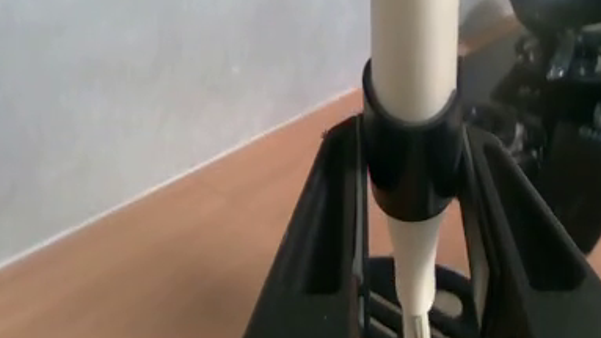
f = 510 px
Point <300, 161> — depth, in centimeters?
It's 67.6 centimeters away.
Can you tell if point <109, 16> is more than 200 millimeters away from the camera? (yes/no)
Yes.
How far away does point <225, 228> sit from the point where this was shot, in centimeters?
Maybe 57.2 centimeters.
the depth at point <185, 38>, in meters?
Close to 0.577 meters.
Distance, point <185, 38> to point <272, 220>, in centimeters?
Approximately 22.0 centimeters.
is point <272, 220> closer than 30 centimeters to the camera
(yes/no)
No.
